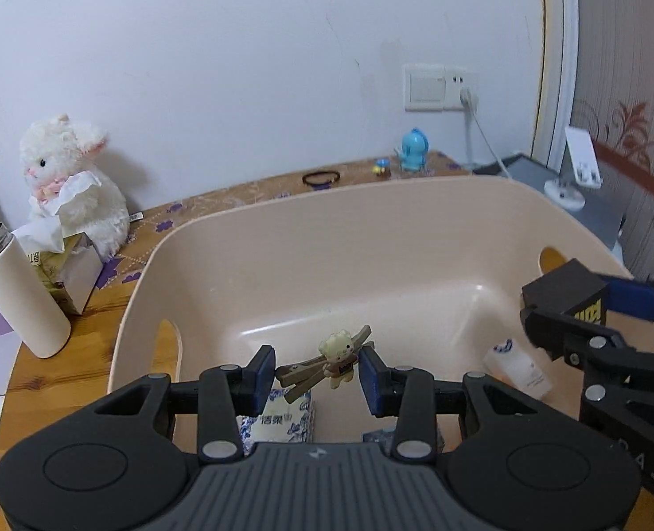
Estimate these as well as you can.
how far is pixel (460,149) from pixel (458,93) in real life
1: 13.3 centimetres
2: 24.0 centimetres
1
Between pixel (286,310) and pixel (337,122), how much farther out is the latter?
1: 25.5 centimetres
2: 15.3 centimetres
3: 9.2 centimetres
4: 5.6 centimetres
1
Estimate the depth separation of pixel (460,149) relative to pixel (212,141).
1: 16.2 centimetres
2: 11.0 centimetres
1
